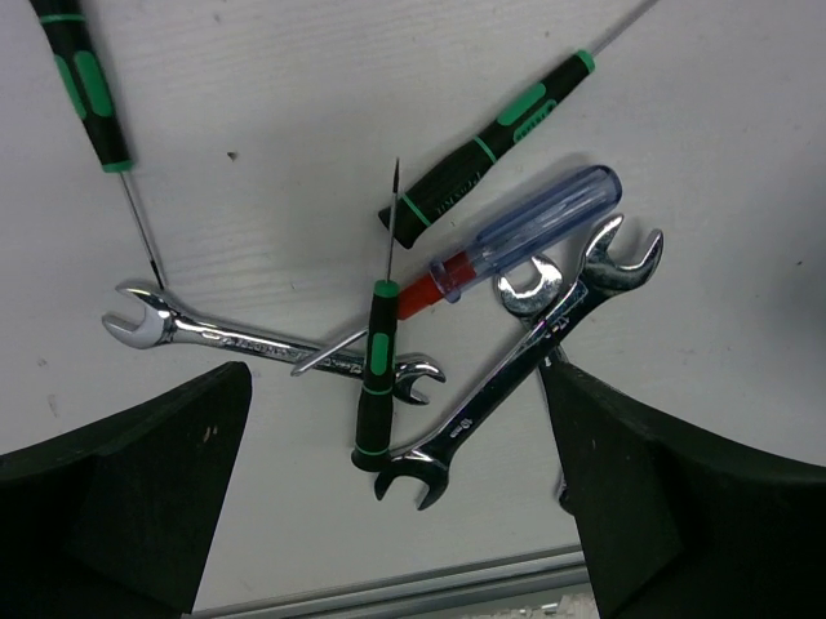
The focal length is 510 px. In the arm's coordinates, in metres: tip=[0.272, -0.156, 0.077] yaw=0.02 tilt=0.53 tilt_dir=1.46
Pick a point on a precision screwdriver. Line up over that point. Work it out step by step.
Precision screwdriver: pixel (452, 179)
Going straight down, the gripper lands at: (391, 309)
Offset right in the image: about 0.024 m
Offset up in the image: about 0.049 m
Image right, in the arm's axes = (cos(yaw), sin(yaw)) = (cos(0.02), sin(0.02)) = (1.000, 0.020)
Image up, in the arm's axes = (-sin(yaw), cos(yaw)) = (-0.020, 1.000)
Move = offset right * image right + offset up * image up = 0.024 * (1.000, 0.020) + 0.049 * (-0.020, 1.000) = (0.023, 0.049) m
Target = tip + move = (0.272, -0.156) + (0.023, 0.049) = (0.295, -0.107) m
Distance to move = sqrt(0.023^2 + 0.049^2) = 0.054 m
Lined up before moving (within 0.02 m)? 0.054 >= 0.02, so no
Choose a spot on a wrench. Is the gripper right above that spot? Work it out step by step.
Wrench: pixel (171, 323)
Going straight down, the gripper lands at: (391, 309)
Offset right in the image: about -0.094 m
Offset up in the image: about -0.010 m
Image right, in the arm's axes = (cos(yaw), sin(yaw)) = (cos(0.02), sin(0.02)) = (1.000, 0.020)
Image up, in the arm's axes = (-sin(yaw), cos(yaw)) = (-0.020, 1.000)
Move = offset right * image right + offset up * image up = -0.094 * (1.000, 0.020) + (-0.010) * (-0.020, 1.000) = (-0.094, -0.012) m
Target = tip + move = (0.272, -0.156) + (-0.094, -0.012) = (0.178, -0.168) m
Distance to move = sqrt((-0.094)^2 + (-0.012)^2) = 0.095 m
Lined up (within 0.02 m)? 0.095 >= 0.02, so no
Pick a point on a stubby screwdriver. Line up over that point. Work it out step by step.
Stubby screwdriver: pixel (374, 422)
Going straight down, the gripper lands at: (391, 309)
Offset right in the image: about -0.009 m
Offset up in the image: about -0.057 m
Image right, in the arm's axes = (cos(yaw), sin(yaw)) = (cos(0.02), sin(0.02)) = (1.000, 0.020)
Image up, in the arm's axes = (-sin(yaw), cos(yaw)) = (-0.020, 1.000)
Move = offset right * image right + offset up * image up = -0.009 * (1.000, 0.020) + (-0.057) * (-0.020, 1.000) = (-0.008, -0.057) m
Target = tip + move = (0.272, -0.156) + (-0.008, -0.057) = (0.264, -0.213) m
Distance to move = sqrt((-0.008)^2 + (-0.057)^2) = 0.058 m
Lined up before moving (within 0.02 m)? 0.058 >= 0.02, so no
